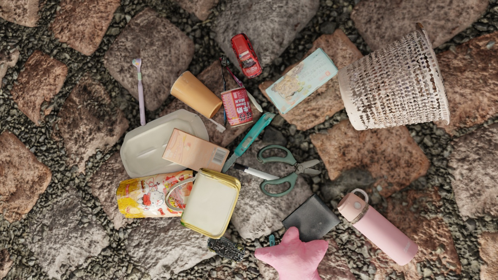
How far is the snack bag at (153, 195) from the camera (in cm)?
97.2
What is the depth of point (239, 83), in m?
0.94
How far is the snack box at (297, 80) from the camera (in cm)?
90.0
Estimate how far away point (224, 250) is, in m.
0.93
